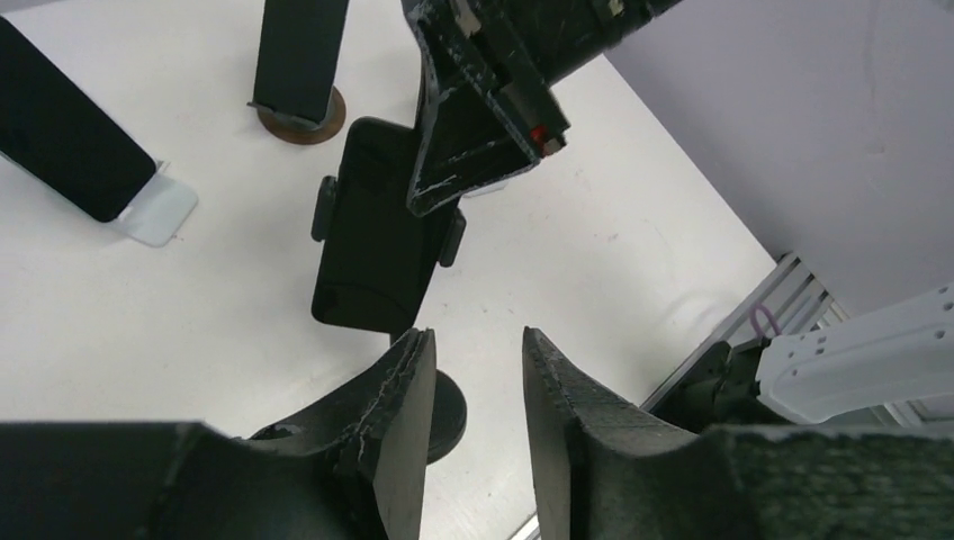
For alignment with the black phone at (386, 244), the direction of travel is left.
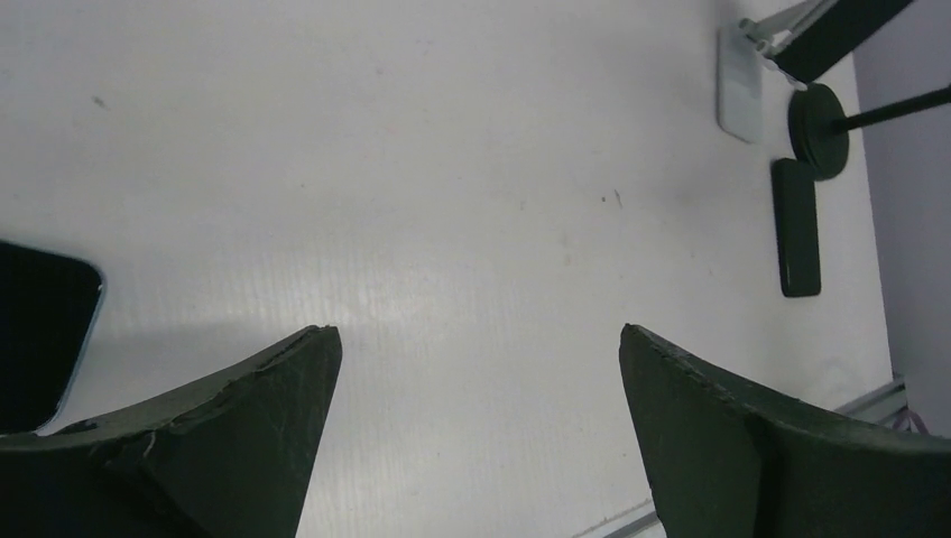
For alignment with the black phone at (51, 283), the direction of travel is left.
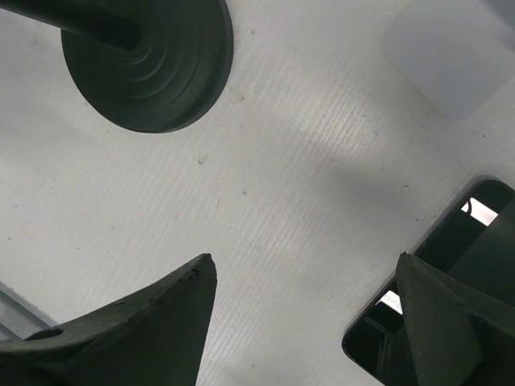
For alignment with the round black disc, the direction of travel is left.
